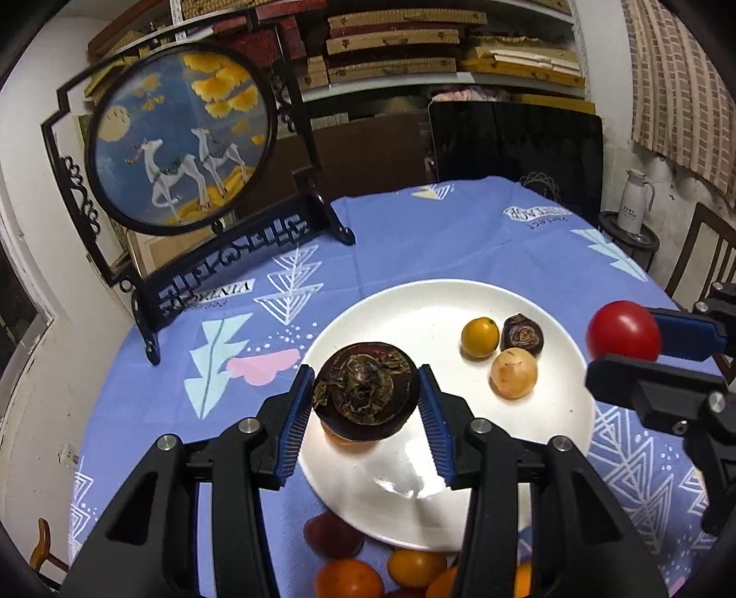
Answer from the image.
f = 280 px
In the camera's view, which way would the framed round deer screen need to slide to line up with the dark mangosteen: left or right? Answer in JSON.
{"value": "right"}
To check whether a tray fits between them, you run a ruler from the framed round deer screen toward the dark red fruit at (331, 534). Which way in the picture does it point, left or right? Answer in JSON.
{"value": "right"}
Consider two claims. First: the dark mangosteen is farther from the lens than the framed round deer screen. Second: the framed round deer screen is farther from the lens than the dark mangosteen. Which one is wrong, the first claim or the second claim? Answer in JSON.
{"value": "the first claim"}
